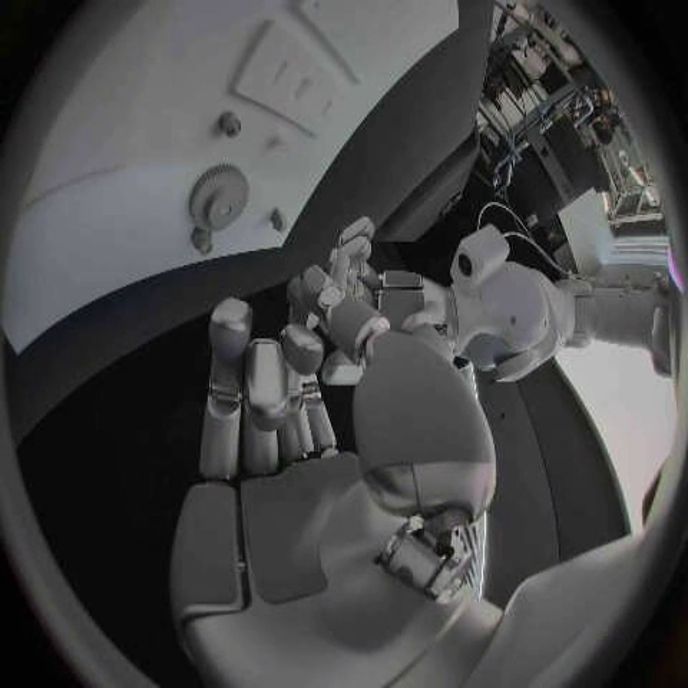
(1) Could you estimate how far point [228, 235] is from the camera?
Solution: 20.7 cm
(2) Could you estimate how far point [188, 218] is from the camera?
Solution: 14.2 cm
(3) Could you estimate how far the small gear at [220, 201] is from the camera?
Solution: 14.0 cm
